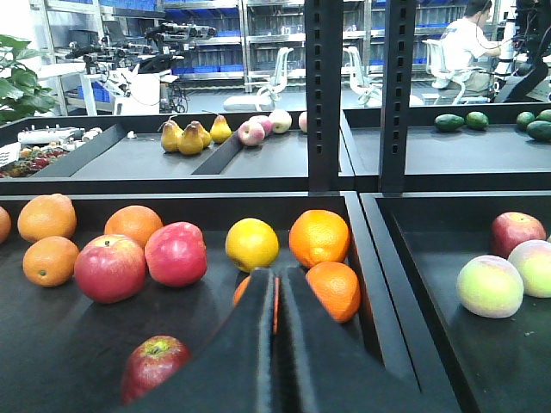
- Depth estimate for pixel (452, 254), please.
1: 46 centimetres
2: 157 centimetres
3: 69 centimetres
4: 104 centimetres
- 3
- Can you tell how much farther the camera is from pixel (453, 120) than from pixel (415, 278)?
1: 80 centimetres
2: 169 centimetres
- 1
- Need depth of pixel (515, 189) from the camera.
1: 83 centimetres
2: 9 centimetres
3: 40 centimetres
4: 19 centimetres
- 1
